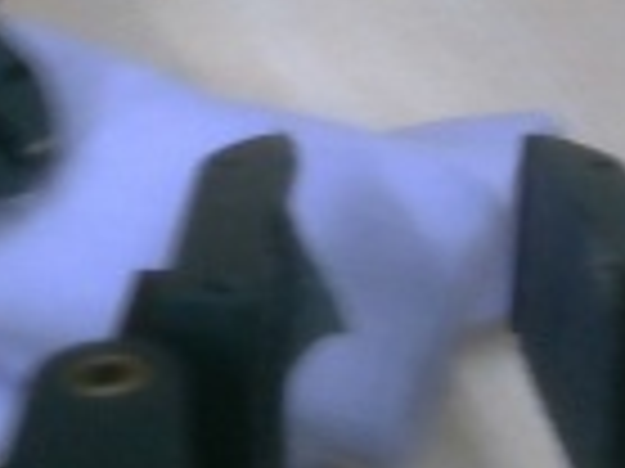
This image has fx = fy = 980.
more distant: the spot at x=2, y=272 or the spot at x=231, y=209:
the spot at x=2, y=272
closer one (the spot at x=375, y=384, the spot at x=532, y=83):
the spot at x=375, y=384
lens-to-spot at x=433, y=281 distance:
3.9 inches
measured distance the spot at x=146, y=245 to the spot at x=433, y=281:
1.5 inches
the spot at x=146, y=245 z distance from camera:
4.7 inches
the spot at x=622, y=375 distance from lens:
2.7 inches
